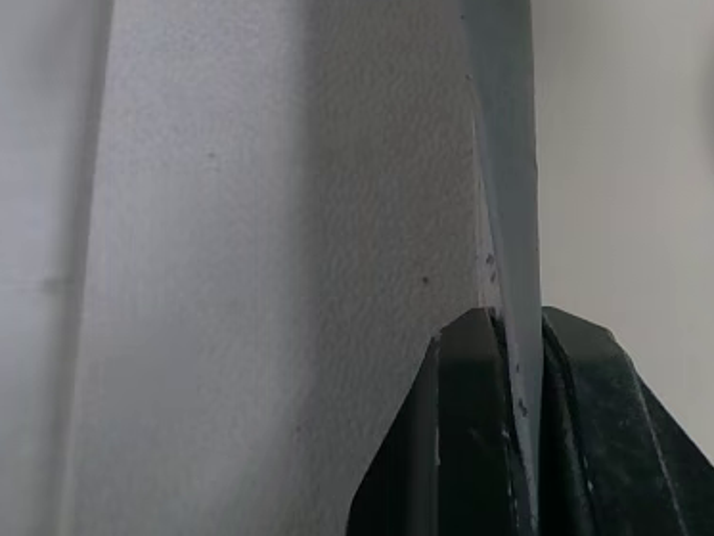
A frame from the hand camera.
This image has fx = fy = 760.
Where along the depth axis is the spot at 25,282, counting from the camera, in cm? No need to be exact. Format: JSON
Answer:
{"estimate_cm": 11}
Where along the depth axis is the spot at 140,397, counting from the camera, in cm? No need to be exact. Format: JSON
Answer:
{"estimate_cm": 10}
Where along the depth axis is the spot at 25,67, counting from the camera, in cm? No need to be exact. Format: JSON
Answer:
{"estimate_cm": 13}
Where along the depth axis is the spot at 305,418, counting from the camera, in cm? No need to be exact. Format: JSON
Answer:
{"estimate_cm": 10}
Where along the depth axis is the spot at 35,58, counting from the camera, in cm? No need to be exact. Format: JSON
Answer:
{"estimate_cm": 13}
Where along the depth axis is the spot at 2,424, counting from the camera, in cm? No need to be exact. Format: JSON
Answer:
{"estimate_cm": 10}
